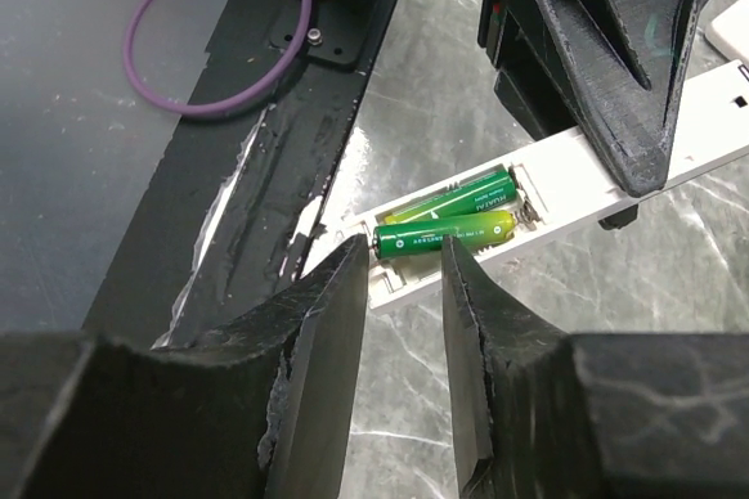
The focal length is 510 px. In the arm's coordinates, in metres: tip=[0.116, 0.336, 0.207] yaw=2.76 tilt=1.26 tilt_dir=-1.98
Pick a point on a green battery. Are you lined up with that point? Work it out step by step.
Green battery: at (487, 228)
Going straight down, the gripper lands at: (402, 251)
Offset right in the image ≈ 0.025 m
Offset up in the image ≈ 0.007 m
Image right, in the arm's axes = (cos(yaw), sin(yaw)) = (cos(2.76), sin(2.76)) = (-0.928, 0.372)
Image up, in the arm's axes = (-sin(yaw), cos(yaw)) = (-0.372, -0.928)
Move = offset right × image right + offset up × image up = 0.025 × (-0.928, 0.372) + 0.007 × (-0.372, -0.928) = (-0.026, 0.003) m
Target = tip + move = (0.116, 0.336) + (-0.026, 0.003) = (0.090, 0.339) m
Length of the move = √((-0.026)² + 0.003²) = 0.026 m
Lined up (within 0.02 m)? 0.026 ≥ 0.02, so no
